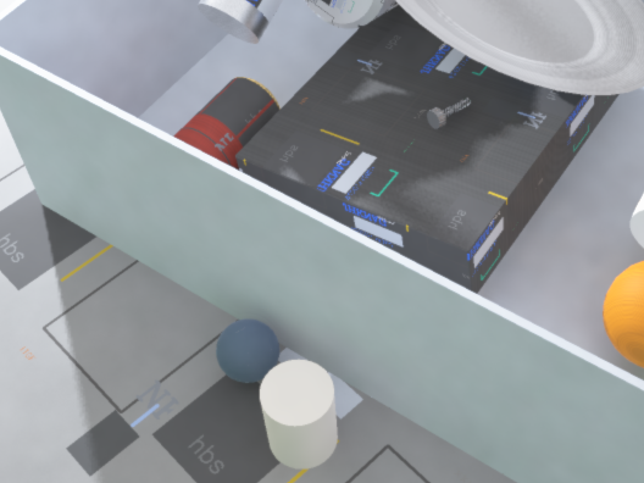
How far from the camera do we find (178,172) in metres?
0.59

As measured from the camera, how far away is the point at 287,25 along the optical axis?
883 millimetres

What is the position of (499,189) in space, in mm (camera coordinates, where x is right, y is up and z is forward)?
(119, 35, 657)

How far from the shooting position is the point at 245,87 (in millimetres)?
762

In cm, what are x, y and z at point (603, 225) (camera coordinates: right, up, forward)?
(21.1, 1.2, 73.2)

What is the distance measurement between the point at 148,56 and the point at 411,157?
0.810 feet

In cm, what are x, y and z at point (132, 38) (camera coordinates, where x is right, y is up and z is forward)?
(-14.8, 15.8, 77.0)

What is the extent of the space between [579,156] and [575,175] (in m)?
0.02

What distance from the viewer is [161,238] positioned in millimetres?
681

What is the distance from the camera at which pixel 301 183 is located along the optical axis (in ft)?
2.27

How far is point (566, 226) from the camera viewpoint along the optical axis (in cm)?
73.3

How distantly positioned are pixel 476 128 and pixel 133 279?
0.897 ft

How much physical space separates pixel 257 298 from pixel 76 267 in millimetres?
163

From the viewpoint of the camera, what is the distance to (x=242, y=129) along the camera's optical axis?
747mm

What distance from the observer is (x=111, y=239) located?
0.74m

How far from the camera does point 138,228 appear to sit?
693 mm

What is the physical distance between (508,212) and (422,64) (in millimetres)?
157
